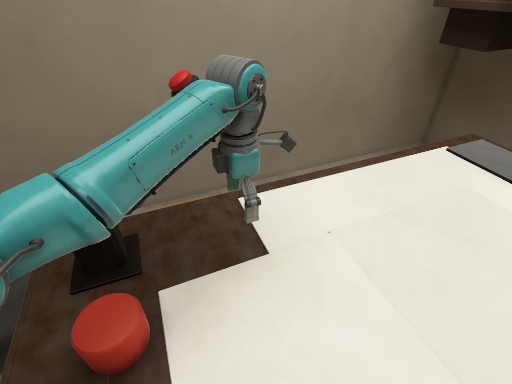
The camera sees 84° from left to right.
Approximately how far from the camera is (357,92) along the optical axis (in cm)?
207.9

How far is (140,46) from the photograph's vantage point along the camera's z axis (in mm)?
1423

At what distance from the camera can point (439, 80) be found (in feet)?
7.610

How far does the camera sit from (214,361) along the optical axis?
43.4 centimetres

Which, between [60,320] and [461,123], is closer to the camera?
[60,320]

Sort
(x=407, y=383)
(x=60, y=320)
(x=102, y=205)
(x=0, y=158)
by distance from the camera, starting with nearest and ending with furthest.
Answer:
(x=102, y=205), (x=407, y=383), (x=60, y=320), (x=0, y=158)

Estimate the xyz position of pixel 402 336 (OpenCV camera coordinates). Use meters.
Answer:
(0.233, 0.230, 0.454)

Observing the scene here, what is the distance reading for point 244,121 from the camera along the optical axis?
433 millimetres

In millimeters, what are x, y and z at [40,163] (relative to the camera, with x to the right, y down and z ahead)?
(-1169, -155, 1548)

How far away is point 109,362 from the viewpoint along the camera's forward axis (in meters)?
0.406

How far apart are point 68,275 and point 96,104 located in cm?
120.3

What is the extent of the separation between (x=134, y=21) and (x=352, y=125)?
1624mm

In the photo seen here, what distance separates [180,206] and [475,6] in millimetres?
1758

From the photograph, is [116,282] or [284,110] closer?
[116,282]

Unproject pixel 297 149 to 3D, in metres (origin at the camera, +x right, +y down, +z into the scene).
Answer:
(0.315, -0.322, 2.164)

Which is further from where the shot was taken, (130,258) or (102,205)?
(130,258)

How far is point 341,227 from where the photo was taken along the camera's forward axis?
659 mm

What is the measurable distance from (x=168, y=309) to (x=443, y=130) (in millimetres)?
2727

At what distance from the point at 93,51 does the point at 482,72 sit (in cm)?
253.1

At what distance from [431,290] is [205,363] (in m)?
0.417

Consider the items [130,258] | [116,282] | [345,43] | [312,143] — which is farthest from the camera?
[312,143]

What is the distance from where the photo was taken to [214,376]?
41.8 centimetres

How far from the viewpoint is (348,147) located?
7.725ft
